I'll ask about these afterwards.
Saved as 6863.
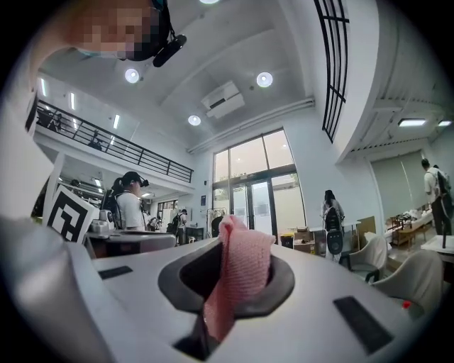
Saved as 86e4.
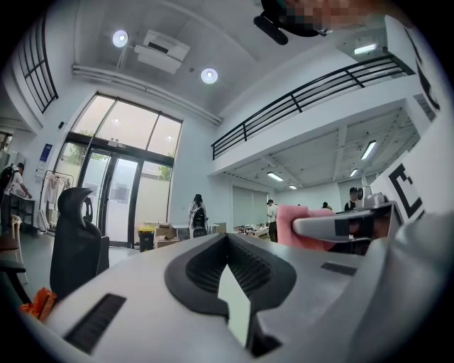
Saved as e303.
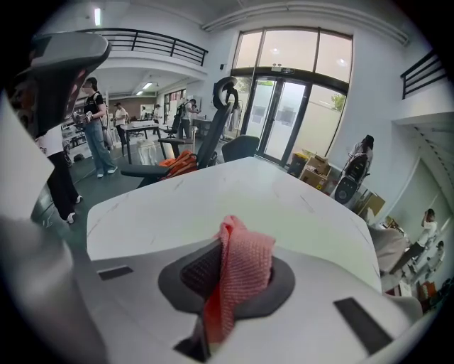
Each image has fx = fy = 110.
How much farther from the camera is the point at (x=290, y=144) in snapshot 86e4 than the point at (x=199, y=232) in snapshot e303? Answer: 6.1 feet
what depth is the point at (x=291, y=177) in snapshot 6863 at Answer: 11.0 feet
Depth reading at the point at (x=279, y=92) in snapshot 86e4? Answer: 7.9 feet
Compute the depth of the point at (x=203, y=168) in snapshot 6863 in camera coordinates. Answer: 17.3 feet
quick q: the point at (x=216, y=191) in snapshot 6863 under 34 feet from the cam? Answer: Yes
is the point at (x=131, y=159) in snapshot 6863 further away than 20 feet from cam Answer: No
